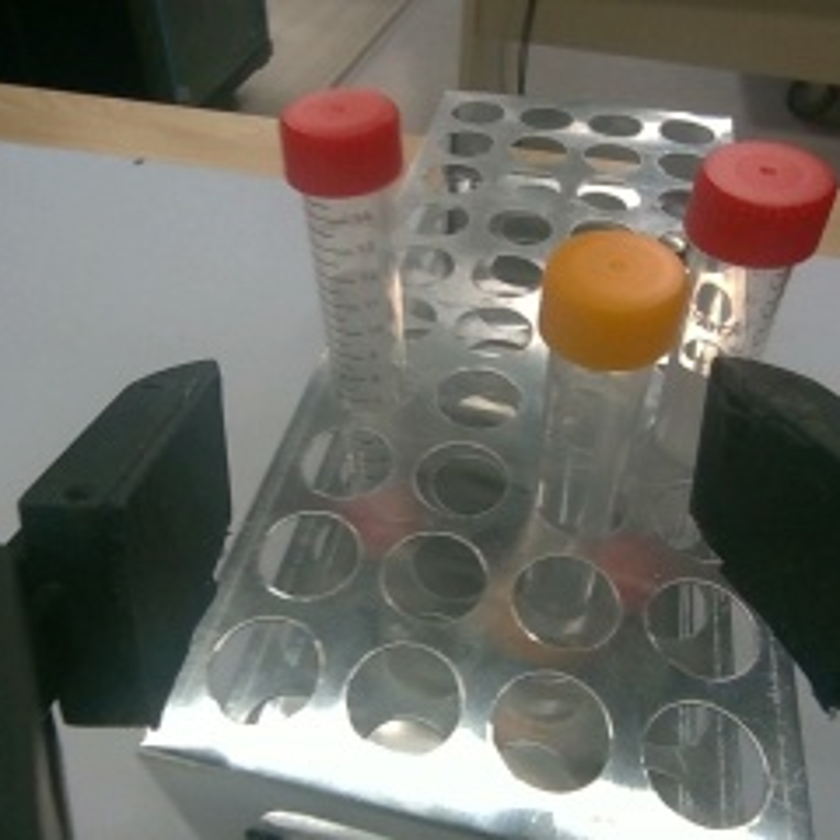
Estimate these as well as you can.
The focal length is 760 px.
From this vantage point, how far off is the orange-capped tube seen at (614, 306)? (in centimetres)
Its depth is about 10.4 centimetres.
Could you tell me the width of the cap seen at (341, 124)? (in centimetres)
I'd say 2.0 centimetres.
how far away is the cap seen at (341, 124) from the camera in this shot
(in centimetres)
Roughly 12.6 centimetres from the viewpoint.
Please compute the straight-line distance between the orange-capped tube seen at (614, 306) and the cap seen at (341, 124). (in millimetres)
Roughly 56 millimetres.
